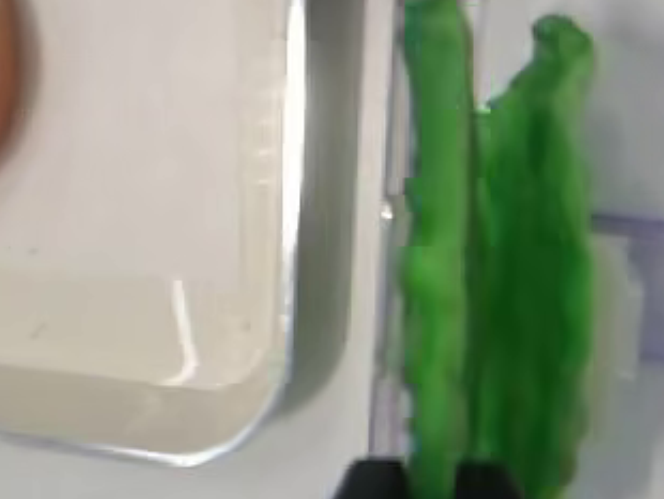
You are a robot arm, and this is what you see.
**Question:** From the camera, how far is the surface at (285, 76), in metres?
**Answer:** 0.247 metres.

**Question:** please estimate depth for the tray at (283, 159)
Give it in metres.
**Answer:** 0.250 metres.

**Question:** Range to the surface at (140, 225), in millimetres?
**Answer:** 262 millimetres.

